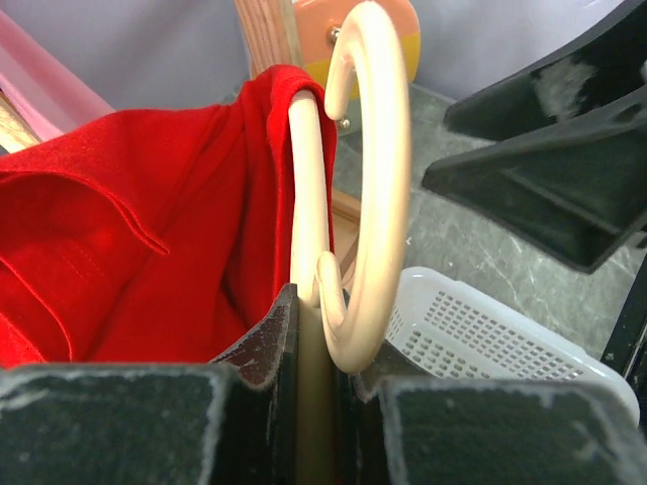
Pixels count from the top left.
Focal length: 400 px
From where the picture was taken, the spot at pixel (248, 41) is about 33.8cm away.
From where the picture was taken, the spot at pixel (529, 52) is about 56.0cm away.
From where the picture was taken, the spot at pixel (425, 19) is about 61.7cm away.
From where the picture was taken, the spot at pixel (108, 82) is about 52.9cm away.
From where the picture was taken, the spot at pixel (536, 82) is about 19.4cm away.
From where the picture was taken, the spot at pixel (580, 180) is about 15.2cm away.
